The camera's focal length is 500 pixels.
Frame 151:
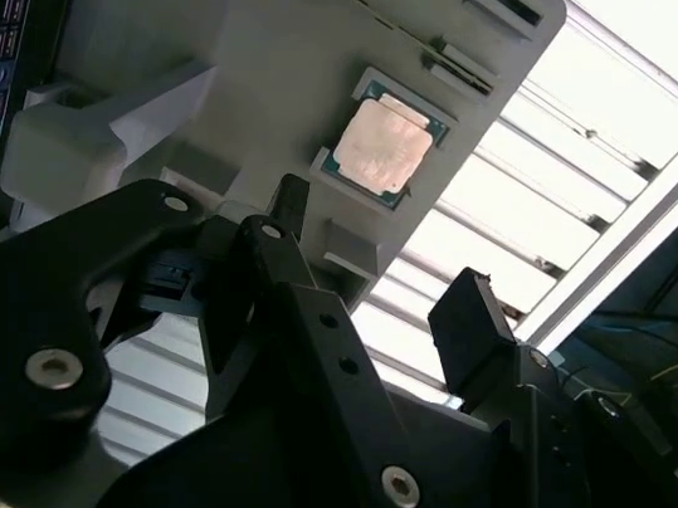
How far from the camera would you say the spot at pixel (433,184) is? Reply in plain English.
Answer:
About 0.287 meters from the camera.
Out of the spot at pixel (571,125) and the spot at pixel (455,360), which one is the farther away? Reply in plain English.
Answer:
The spot at pixel (571,125) is more distant.
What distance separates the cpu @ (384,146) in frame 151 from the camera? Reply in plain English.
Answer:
The camera is 0.264 meters from the cpu @ (384,146) in frame 151.
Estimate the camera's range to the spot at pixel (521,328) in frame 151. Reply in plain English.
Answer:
Depth: 0.342 meters.
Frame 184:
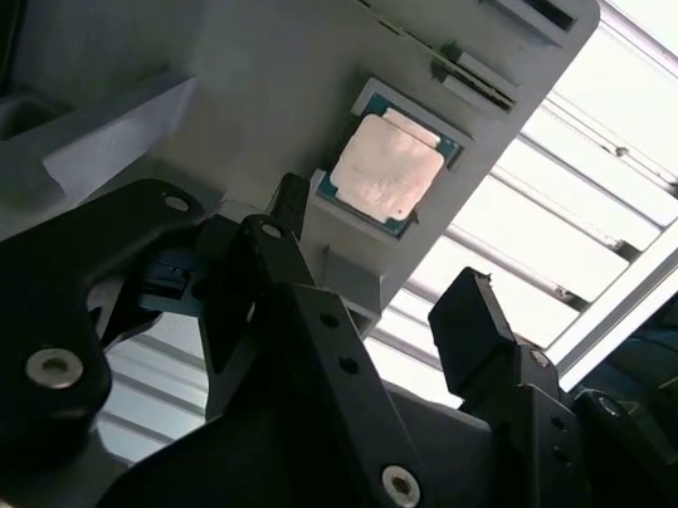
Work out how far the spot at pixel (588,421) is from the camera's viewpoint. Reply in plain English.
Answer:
It's 0.103 meters away.
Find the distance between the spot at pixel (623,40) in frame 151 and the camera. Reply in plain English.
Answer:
It's 0.255 meters away.
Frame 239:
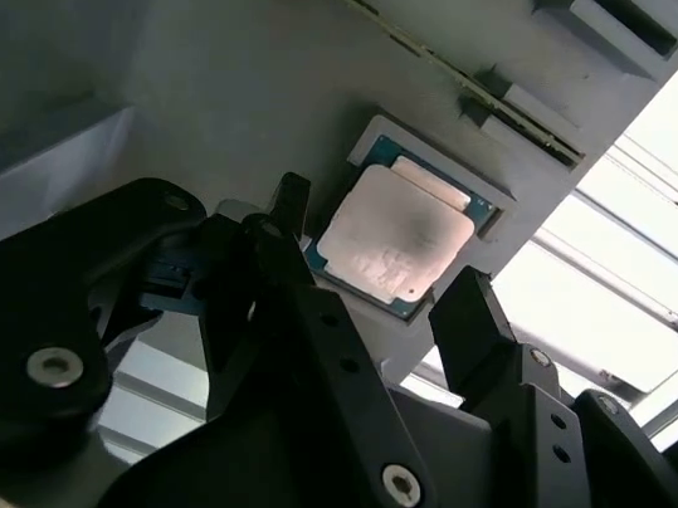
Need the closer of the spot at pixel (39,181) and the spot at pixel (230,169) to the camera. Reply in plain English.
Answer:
The closer one is the spot at pixel (39,181).
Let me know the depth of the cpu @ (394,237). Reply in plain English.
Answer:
It's about 0.168 meters away.
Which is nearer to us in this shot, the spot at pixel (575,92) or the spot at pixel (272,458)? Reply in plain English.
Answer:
The spot at pixel (272,458), it seems.
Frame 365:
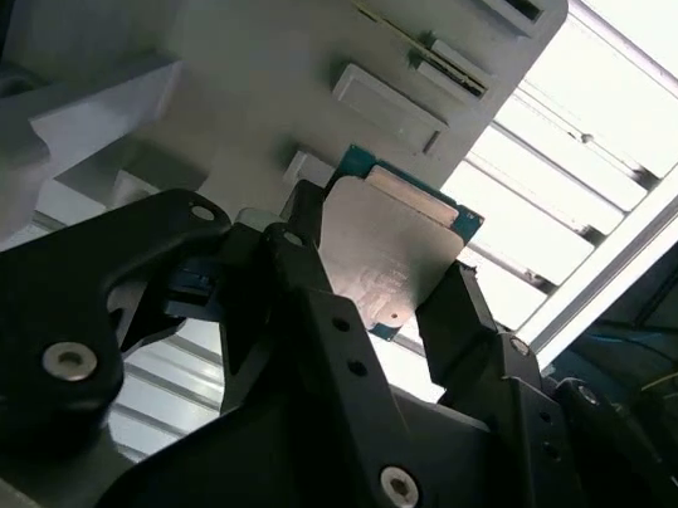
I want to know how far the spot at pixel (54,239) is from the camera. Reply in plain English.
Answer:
Looks like 0.079 meters.
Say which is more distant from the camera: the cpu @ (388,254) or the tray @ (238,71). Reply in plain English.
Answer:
Looks like the tray.
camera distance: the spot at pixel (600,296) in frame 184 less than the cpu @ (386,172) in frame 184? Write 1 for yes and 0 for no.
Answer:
0
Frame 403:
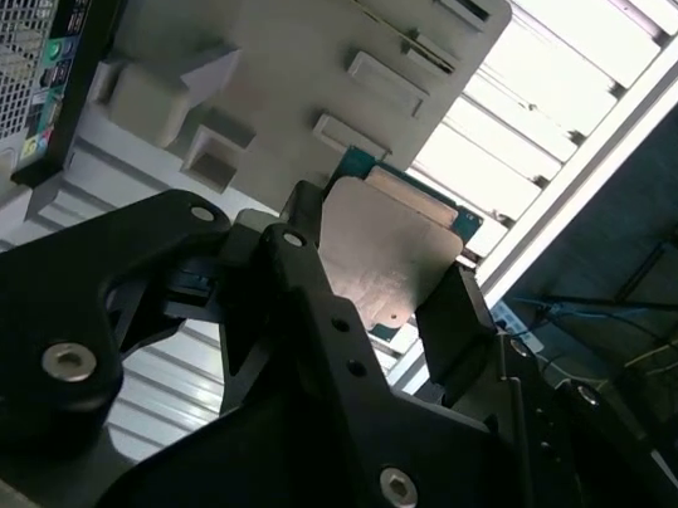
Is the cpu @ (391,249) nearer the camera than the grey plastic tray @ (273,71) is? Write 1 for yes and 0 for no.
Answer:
1
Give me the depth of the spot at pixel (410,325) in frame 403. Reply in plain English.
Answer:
Looks like 0.446 meters.
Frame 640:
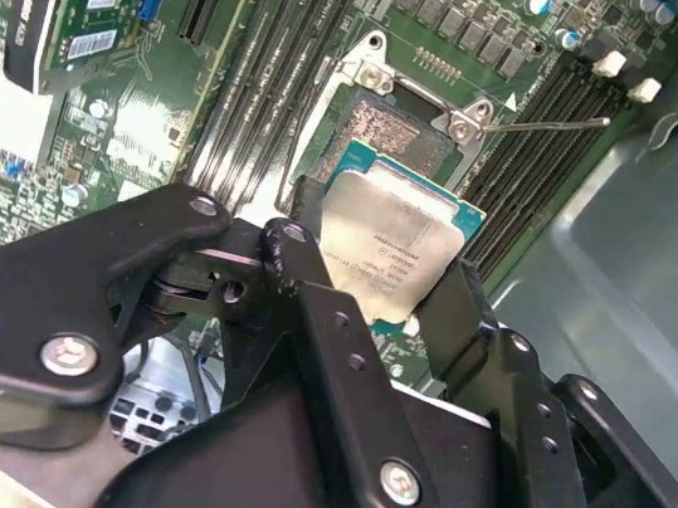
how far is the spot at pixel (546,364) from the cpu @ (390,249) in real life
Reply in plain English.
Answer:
roughly 0.110 meters
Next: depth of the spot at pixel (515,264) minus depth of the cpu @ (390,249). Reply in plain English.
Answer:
Something like 0.115 meters.
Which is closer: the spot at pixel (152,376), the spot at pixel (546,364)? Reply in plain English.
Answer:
The spot at pixel (546,364), I think.
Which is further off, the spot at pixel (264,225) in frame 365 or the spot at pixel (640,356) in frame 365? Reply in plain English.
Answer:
The spot at pixel (640,356) in frame 365, I'd say.
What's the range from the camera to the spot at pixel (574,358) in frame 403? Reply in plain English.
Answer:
Estimated at 1.431 meters.
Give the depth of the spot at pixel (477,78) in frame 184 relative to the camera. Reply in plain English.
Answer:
About 0.205 meters from the camera.
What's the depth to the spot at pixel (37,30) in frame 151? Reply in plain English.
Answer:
Maybe 0.249 meters.
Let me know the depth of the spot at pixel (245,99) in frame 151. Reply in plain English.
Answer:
That's 0.270 meters.
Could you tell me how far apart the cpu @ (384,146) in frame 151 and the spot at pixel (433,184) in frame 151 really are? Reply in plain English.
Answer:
0.042 meters
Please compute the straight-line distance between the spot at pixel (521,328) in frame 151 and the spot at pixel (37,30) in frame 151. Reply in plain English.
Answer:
Just about 0.333 meters.
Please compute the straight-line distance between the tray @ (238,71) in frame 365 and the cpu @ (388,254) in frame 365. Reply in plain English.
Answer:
Straight line: 0.144 meters.
